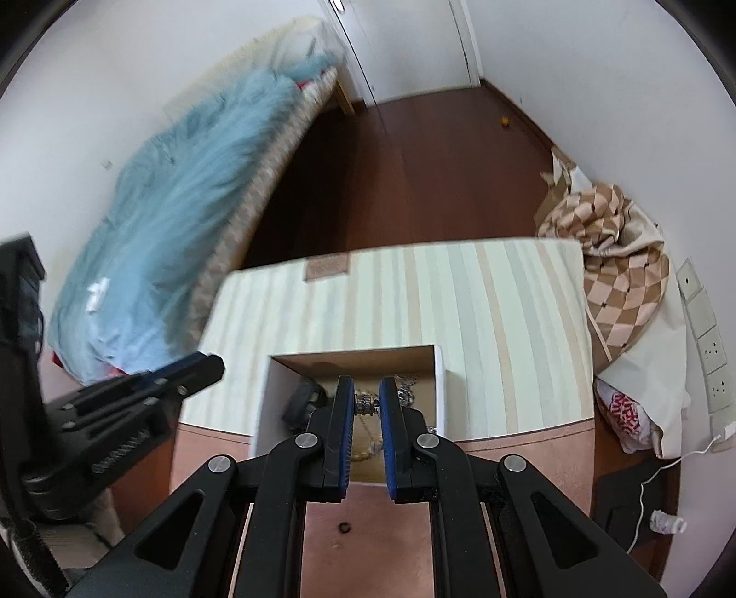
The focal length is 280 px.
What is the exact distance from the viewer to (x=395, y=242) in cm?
101.6

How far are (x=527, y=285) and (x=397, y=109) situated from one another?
1962 mm

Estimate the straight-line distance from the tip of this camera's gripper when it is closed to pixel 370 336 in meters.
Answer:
0.213

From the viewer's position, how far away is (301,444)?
2.93 inches

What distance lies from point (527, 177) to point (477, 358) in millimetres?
1086

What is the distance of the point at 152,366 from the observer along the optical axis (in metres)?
0.405

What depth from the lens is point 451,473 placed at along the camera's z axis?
2.42 inches

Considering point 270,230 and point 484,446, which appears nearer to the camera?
point 484,446

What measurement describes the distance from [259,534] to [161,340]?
502mm

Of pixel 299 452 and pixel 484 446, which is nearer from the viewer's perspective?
pixel 299 452

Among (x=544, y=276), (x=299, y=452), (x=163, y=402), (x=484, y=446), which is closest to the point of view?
(x=299, y=452)

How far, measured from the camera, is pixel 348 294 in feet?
1.258

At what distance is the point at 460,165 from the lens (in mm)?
1121

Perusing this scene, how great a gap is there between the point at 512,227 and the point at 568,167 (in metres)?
0.316

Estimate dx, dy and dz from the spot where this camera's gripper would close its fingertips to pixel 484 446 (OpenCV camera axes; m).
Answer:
(0.115, 0.095, 0.110)

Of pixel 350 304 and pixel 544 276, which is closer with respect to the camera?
pixel 544 276

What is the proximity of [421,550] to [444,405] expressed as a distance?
16.4 centimetres

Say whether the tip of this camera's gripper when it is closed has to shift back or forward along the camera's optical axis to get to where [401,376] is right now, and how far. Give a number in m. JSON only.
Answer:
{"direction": "forward", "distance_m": 0.172}

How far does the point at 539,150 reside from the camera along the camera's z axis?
1.024 m

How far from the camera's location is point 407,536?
0.712 feet

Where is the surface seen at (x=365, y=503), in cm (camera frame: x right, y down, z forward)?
(0.0, 19.9, 24.7)

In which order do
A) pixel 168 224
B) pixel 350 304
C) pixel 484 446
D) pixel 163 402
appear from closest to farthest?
pixel 163 402
pixel 484 446
pixel 350 304
pixel 168 224

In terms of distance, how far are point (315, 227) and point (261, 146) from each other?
51.6 centimetres

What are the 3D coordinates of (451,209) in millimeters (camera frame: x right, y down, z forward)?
(330, -397, 1005)

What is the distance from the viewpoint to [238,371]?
1.260 feet

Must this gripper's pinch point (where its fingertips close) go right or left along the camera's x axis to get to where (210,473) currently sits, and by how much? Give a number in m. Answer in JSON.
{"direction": "left", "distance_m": 0.042}

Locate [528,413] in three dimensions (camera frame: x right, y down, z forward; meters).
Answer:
(0.163, 0.101, 0.239)
